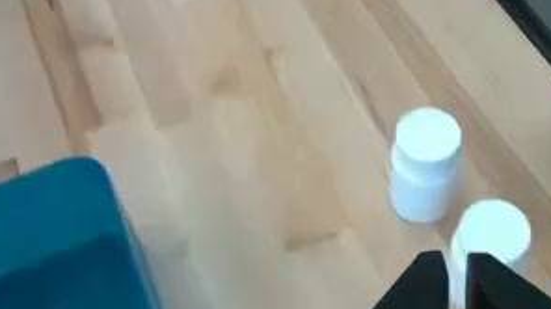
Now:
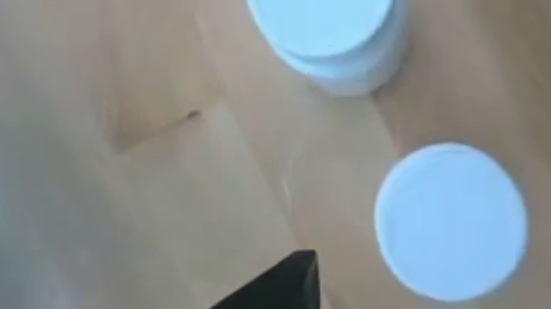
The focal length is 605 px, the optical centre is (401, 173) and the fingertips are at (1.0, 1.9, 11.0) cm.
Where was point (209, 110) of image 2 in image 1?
[341, 232]
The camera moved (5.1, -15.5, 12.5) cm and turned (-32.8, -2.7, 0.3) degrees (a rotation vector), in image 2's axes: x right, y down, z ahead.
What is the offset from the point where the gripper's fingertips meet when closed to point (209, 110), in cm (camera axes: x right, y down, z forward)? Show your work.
Same point in image 1: (341, 232)
Lens distortion: small
Without the rotation = (341, 232) rotated by (32.8, 2.7, -0.3) degrees = (364, -138)
Parallax in y = -138 - 110 = -248 px
Pixels from centre = -138 - 173 = -311 px
Depth = (focal length * move down - pixels from centre * move ahead) / parallax = (605 * (-15.5) - (-311) * 12.5) / (-248) = (-9377.5 - (-3887.5)) / (-248) = -5490 / (-248) = 22.1 cm
Right of the camera = (x - centre x) * depth / focal length = (209 - 401) * 22.1 / 605 = -7.0 cm
Down from the camera = (y - centre y) * depth / focal length = (110 - 173) * 22.1 / 605 = -2.3 cm
From the fingertips = (right, down, depth) - fingertips = (-7.0, -2.3, 22.1) - (1.0, 1.9, 11.0) = (-8.0, -4.2, 11.1) cm
Between the fingers? no
